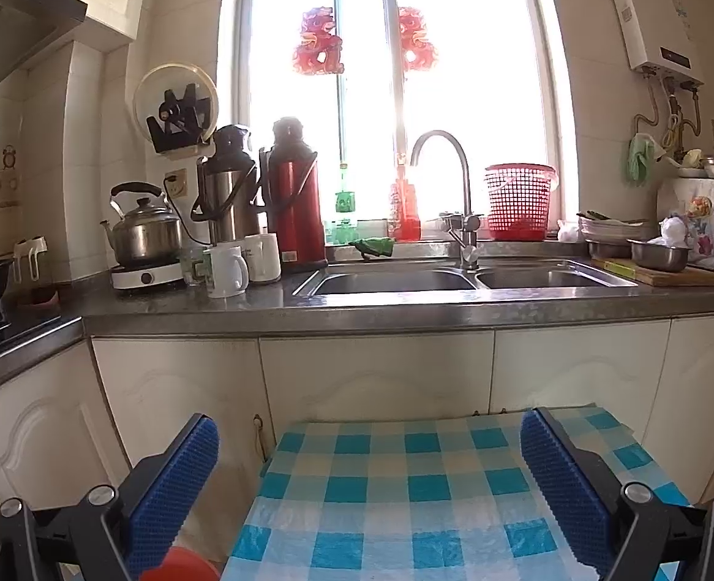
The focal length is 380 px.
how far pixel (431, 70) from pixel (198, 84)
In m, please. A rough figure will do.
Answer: About 0.77 m.
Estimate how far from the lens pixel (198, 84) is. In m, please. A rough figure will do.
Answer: About 0.97 m.
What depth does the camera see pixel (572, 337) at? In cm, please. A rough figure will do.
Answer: About 59 cm.
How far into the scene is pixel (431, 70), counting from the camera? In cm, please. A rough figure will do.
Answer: About 112 cm.
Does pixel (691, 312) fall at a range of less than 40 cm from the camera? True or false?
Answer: False.
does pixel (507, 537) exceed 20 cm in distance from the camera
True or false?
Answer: True.
